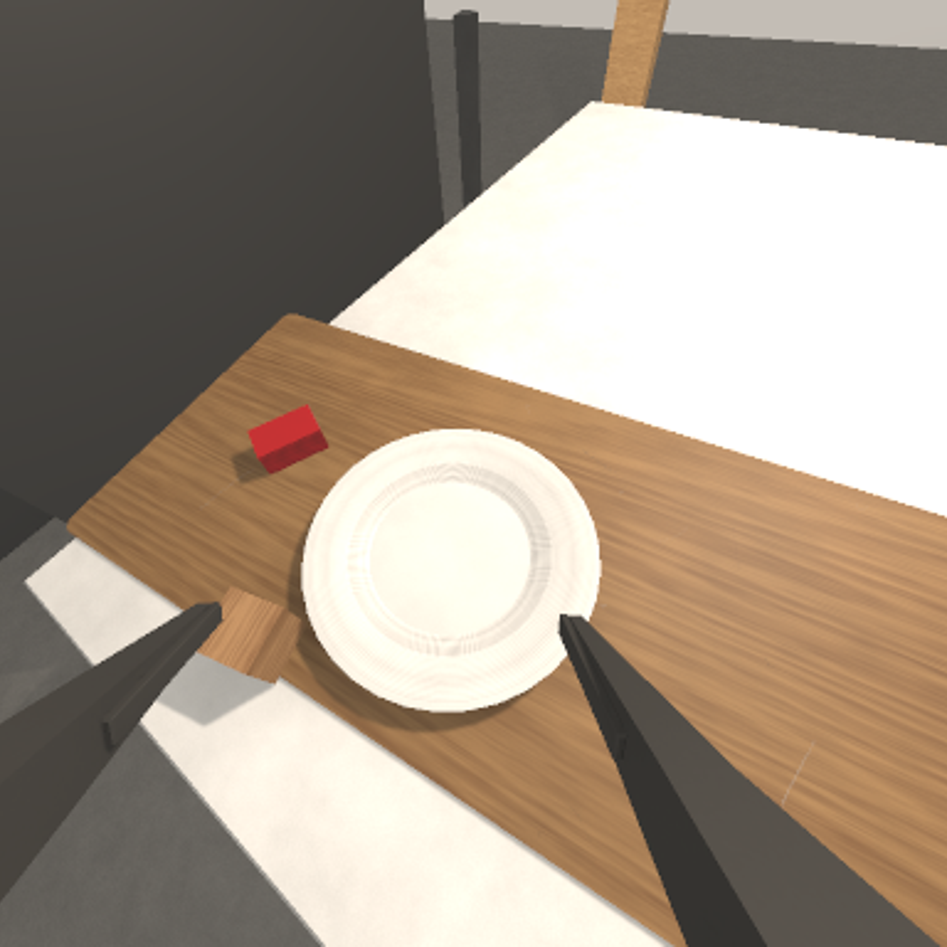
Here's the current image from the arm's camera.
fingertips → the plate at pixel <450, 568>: 0.15 m
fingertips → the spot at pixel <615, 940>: 0.18 m
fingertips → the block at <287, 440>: 0.22 m
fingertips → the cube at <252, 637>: 0.14 m
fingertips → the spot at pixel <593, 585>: 0.16 m
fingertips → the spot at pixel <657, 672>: 0.18 m
